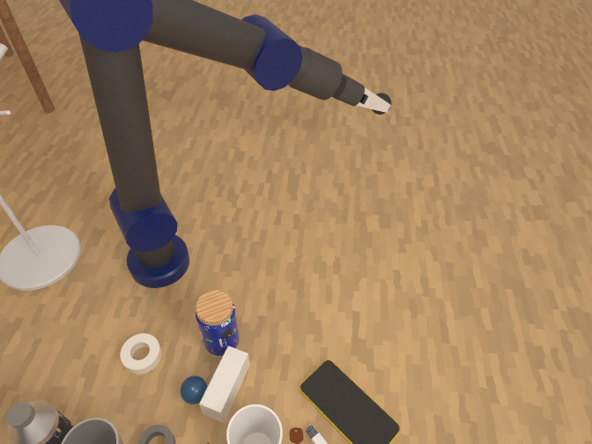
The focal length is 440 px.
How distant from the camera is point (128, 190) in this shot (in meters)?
0.67

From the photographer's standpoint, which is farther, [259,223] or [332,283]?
[259,223]

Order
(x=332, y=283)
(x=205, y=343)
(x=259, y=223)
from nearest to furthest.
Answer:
(x=205, y=343) → (x=332, y=283) → (x=259, y=223)

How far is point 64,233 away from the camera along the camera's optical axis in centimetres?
89.6

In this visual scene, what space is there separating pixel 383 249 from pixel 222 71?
791 millimetres

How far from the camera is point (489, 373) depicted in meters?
0.75

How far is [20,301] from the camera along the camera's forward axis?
803 millimetres

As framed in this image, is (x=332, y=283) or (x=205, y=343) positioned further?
(x=332, y=283)

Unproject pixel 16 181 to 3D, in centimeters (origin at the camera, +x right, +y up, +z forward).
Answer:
(-65.9, 9.6, 101.0)

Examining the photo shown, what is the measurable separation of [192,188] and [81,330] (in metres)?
0.39

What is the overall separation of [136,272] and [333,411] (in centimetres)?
42.8

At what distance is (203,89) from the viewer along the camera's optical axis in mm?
1280

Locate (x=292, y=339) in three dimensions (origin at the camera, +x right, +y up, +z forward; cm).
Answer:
(-0.6, -20.7, 77.4)

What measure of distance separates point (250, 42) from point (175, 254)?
415 millimetres

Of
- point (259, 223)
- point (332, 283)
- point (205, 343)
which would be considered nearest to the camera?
point (205, 343)

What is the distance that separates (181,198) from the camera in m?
0.99

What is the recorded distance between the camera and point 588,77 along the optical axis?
54.13 inches

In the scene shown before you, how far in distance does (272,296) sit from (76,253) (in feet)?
1.33

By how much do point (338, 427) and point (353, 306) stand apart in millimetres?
221

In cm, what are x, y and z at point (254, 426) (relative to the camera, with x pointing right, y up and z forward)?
(-6.3, -30.7, 65.5)

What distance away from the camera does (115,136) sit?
599 millimetres

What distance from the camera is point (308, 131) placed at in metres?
1.16
